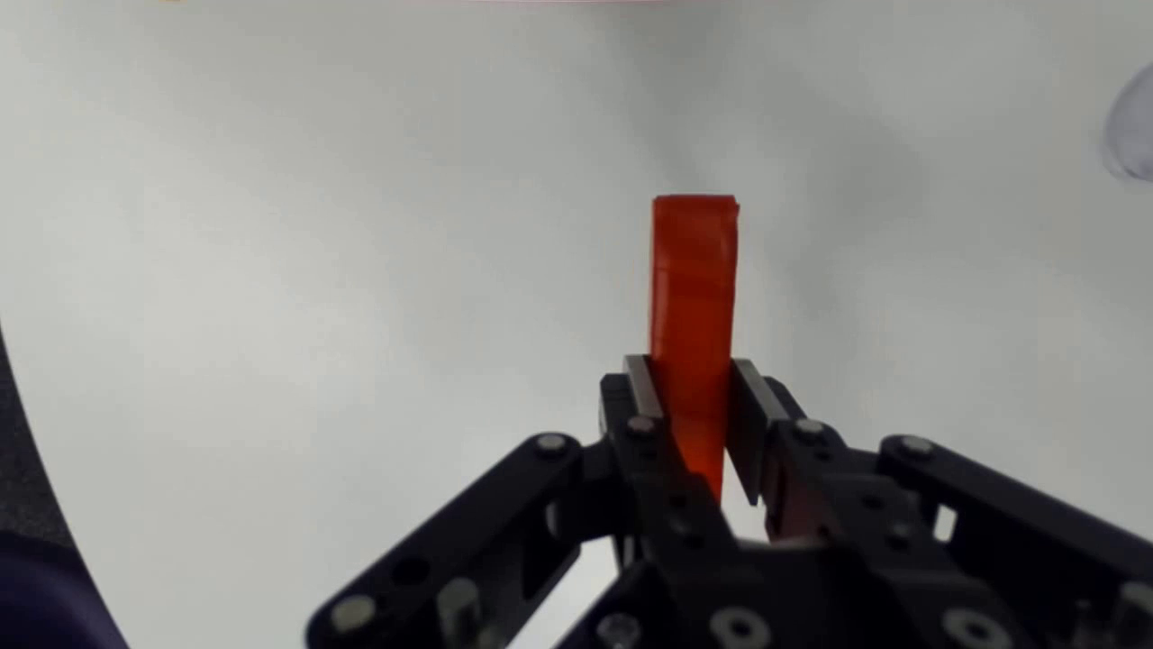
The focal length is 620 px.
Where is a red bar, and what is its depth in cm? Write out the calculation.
Position in the image: (694, 219)
Opposite edges: (651, 345), (731, 347)
Span in pixels = sqrt((731 - 651)^2 + (347 - 345)^2) = 80 px
Real span ≈ 2.0 cm
Distance from the camera = focal length * real span / span in pixels = 620 * 2.0 / 80 = 15.5 cm
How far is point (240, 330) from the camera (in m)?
0.26
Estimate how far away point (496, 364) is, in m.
0.26
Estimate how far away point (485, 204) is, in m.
0.24
